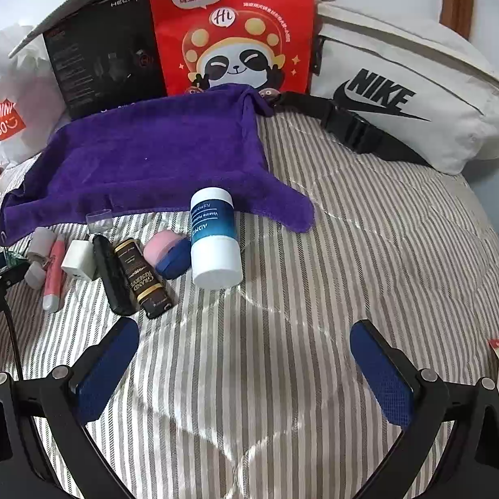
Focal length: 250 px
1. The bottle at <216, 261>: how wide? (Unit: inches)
1.3 inches
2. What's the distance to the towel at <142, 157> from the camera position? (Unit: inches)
11.0 inches
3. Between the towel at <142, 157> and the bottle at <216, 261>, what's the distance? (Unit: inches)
7.9 inches
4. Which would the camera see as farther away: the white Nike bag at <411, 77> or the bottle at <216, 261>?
the white Nike bag
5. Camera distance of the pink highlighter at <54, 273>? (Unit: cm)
18.6 centimetres
